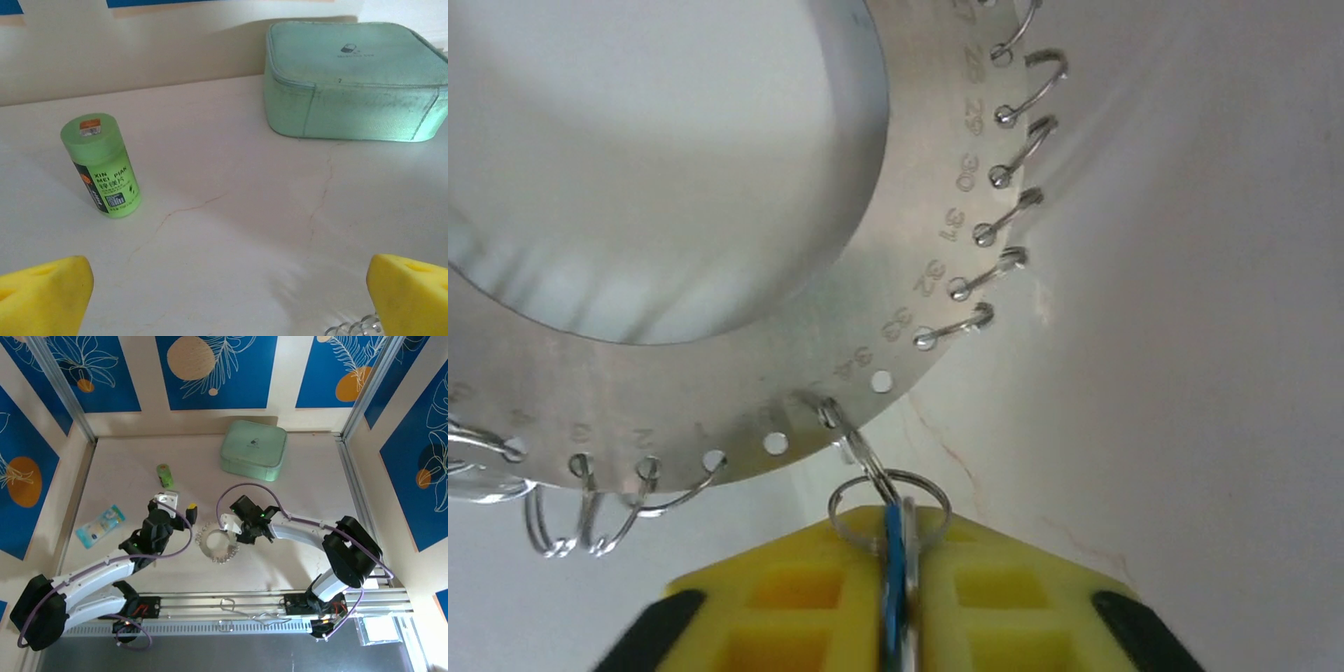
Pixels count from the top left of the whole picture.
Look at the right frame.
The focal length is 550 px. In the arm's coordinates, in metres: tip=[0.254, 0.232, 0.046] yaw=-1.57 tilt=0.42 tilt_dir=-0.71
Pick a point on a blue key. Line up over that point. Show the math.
Blue key: pixel (896, 567)
Going straight down, the gripper lands at: (861, 466)
Gap right in the image ≈ -0.008 m (as if seen from straight overhead; perspective puts the point's pixel right of the landing spot)
Gap up in the image ≈ 0.008 m (as if seen from straight overhead; perspective puts the point's pixel below the landing spot)
Image right, in the arm's axes = (cos(yaw), sin(yaw)) = (cos(-1.57), sin(-1.57)) = (0.001, -1.000)
Image up, in the arm's axes = (-sin(yaw), cos(yaw)) = (1.000, 0.001)
Move = gap right × image right + gap up × image up = -0.008 × (0.001, -1.000) + 0.008 × (1.000, 0.001) = (0.008, 0.008) m
Goal = tip + move = (0.254, 0.232) + (0.008, 0.008) = (0.262, 0.240) m
Length of the move = √(0.008² + 0.008²) = 0.011 m
Lined up before the move (within 0.02 m)? 0.011 < 0.02, so yes
